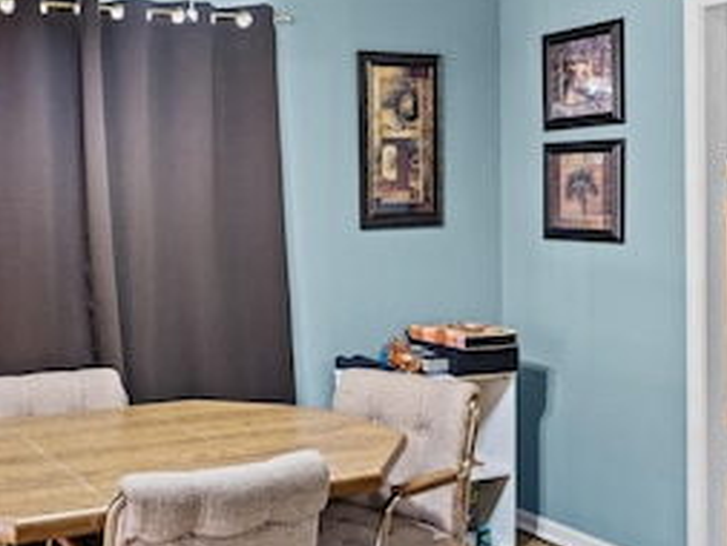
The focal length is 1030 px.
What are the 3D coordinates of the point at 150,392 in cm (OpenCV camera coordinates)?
(-76, 43, 365)

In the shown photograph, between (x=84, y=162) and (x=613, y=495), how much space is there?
7.63 ft

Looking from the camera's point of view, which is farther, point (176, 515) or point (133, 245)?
point (133, 245)

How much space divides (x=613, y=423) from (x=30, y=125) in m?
2.42

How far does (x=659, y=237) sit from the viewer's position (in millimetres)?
3887

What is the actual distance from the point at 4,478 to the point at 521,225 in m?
2.64

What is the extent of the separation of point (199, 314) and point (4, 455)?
3.87 ft

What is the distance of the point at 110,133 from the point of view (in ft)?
11.5

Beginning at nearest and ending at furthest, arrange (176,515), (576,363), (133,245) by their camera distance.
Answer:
(176,515) → (133,245) → (576,363)

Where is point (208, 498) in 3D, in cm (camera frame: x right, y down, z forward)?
(-32, 46, 212)

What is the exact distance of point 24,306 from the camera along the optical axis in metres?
3.35

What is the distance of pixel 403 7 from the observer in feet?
13.8

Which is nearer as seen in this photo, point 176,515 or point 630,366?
point 176,515

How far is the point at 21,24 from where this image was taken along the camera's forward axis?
3.26 m

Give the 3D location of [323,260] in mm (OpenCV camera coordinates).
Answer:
(-165, -53, 4094)

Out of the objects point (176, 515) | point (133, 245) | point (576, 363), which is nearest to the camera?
point (176, 515)

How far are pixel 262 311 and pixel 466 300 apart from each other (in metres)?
1.01

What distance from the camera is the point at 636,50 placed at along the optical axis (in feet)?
12.8

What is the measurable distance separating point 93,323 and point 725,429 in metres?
2.18

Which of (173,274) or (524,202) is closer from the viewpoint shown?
(173,274)

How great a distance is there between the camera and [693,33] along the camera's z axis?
12.0ft

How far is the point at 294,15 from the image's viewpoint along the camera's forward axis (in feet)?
12.9

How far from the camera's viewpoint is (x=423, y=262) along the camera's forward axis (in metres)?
4.36
